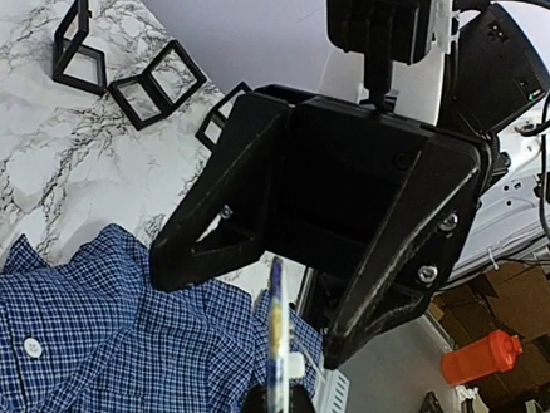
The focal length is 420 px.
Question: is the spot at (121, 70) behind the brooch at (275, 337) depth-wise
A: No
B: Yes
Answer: B

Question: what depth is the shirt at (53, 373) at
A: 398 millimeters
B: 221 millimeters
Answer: B

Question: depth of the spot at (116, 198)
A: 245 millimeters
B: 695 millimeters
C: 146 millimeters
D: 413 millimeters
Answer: D

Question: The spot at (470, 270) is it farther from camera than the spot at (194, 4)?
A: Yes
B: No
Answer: A

